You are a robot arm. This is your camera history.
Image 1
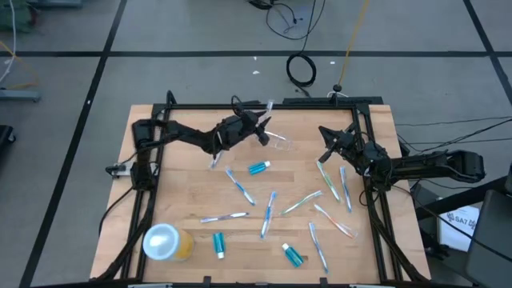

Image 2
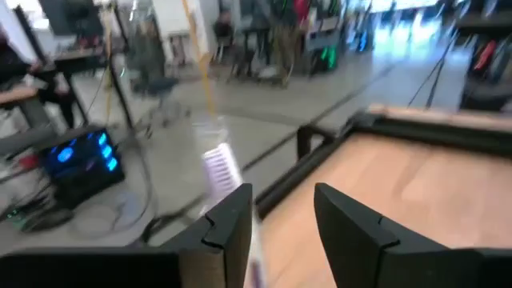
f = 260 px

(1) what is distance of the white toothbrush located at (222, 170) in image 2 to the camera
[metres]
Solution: 0.13
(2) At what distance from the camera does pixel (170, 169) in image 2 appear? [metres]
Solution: 2.23
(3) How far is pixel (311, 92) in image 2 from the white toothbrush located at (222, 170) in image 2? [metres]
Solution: 3.74
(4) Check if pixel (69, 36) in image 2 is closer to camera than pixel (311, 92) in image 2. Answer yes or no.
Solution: Yes.
